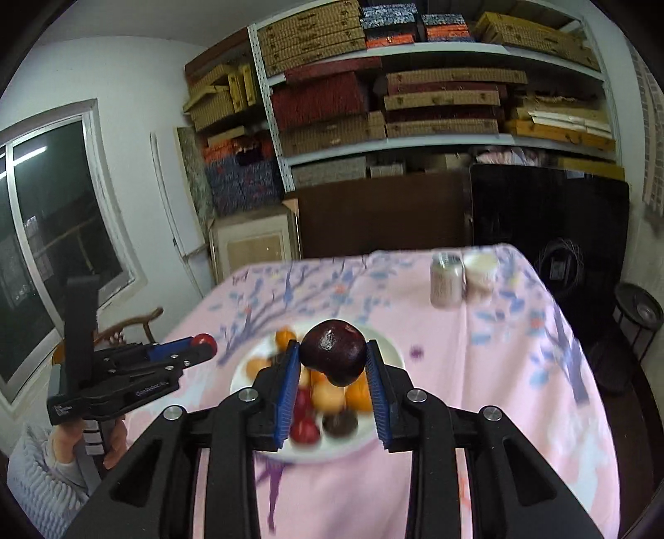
how far behind the spot at pixel (337,455), depth-wise, is the spot at pixel (229,142)?

1120 mm.

Give me the depth of the dark plum near (333,349).

112 mm.

Which is closer: the spot at pixel (235,290), the spot at pixel (480,256)?

The spot at pixel (480,256).

